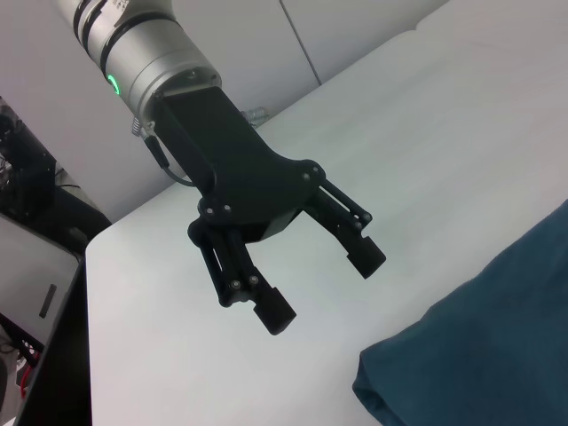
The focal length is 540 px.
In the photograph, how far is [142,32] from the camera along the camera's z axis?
0.312m

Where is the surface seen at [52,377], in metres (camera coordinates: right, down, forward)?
(-0.285, 0.195, 0.653)

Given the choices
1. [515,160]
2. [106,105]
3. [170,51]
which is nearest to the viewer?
[170,51]

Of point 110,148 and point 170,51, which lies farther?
point 110,148

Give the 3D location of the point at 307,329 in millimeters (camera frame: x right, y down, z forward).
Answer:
(15, 97, 456)

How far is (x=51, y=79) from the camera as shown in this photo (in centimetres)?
69.4

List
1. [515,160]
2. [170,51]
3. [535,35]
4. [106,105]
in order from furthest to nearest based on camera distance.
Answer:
[106,105]
[535,35]
[515,160]
[170,51]

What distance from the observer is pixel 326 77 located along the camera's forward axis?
860 mm

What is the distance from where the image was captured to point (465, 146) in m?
0.541

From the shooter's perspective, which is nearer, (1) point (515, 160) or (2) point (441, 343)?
(2) point (441, 343)

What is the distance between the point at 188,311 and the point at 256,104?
39.7cm

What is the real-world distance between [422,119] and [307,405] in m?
0.362

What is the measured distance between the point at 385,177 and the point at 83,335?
43.8 centimetres

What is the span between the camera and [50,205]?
172.9cm

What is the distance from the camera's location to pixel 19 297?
5.990 feet

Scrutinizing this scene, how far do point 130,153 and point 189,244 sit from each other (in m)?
0.210

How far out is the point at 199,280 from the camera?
0.595 meters

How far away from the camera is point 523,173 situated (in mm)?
470

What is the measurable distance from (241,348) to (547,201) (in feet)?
0.929

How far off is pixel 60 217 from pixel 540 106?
159.9cm

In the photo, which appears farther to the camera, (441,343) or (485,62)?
(485,62)

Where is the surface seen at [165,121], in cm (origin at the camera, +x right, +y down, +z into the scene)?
(-6.9, -5.3, 30.0)

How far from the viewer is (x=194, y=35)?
0.756 m
